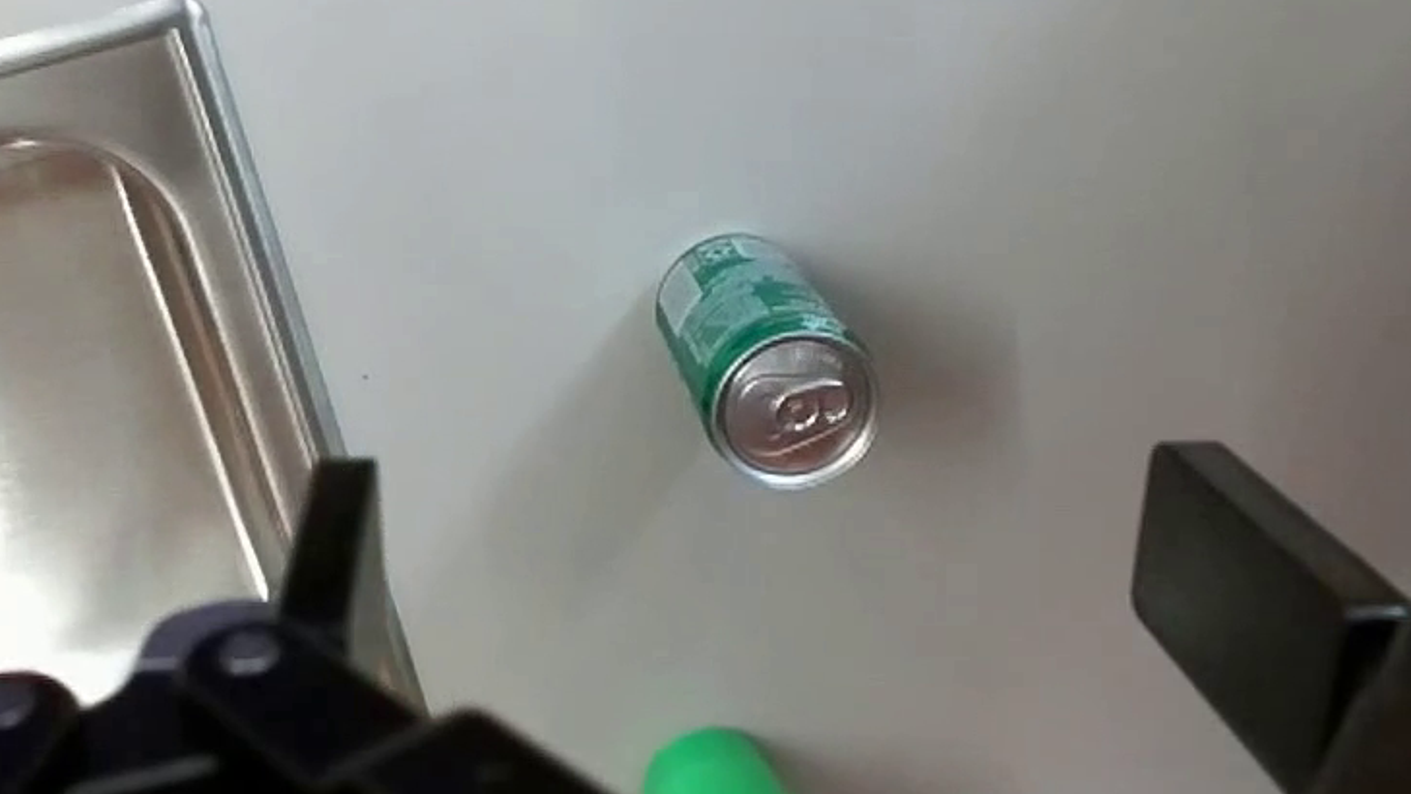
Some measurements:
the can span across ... 5.2 cm
